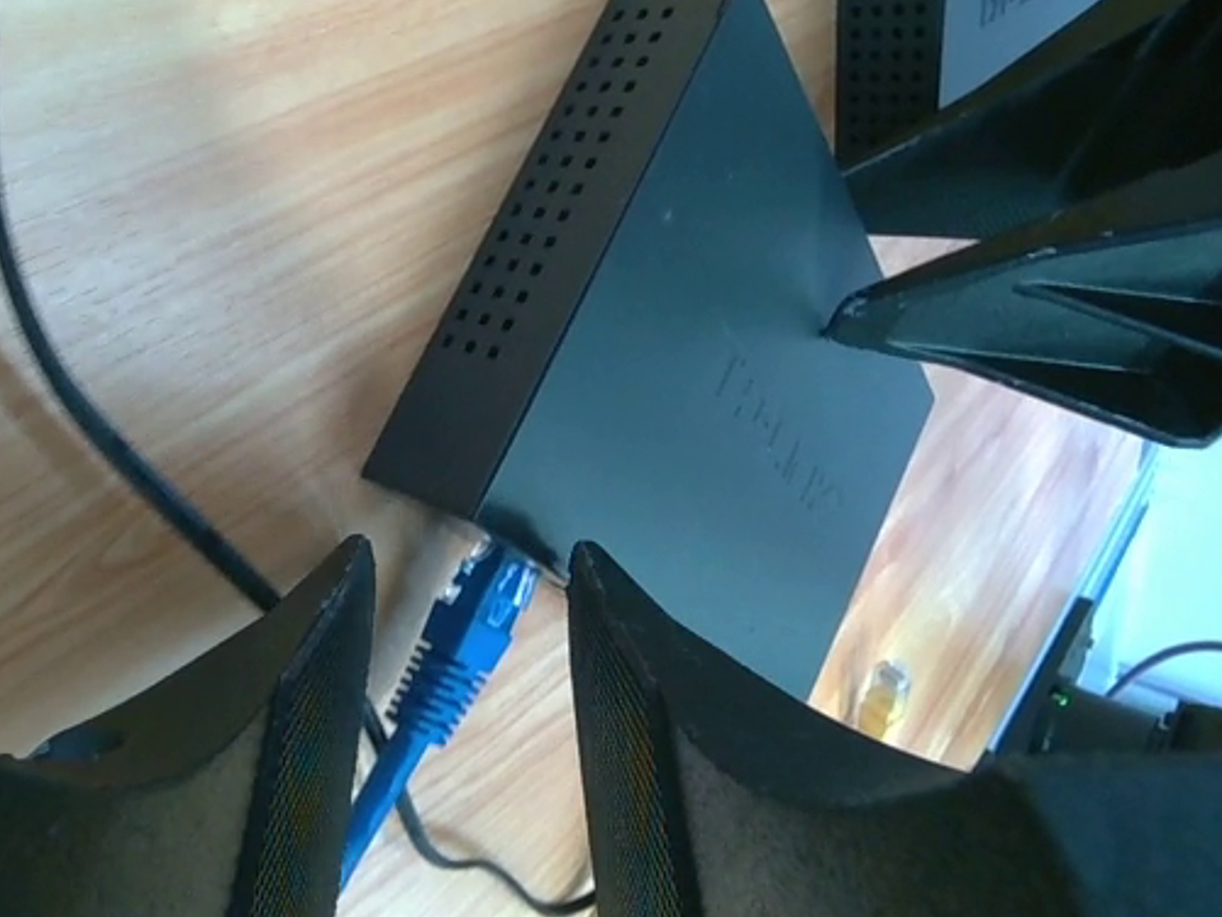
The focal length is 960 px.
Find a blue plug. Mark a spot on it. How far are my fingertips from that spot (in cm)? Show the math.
Where the fingertips would meet: pixel (467, 560), depth ≈ 14.9 cm
Blue plug: pixel (467, 635), depth ≈ 15.4 cm
Forward = object depth − fingertip depth = 15.4 − 14.9 = 0.5 cm
Right of the fingertips ≈ 0.0 cm
Down from the fingertips ≈ 1.3 cm
Distance = √(forward² + right² + down²) = √(0.5² + 0.0² + 1.3²) = 1.4 cm
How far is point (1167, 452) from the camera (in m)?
0.79
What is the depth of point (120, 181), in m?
0.11
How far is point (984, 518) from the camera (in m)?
0.44
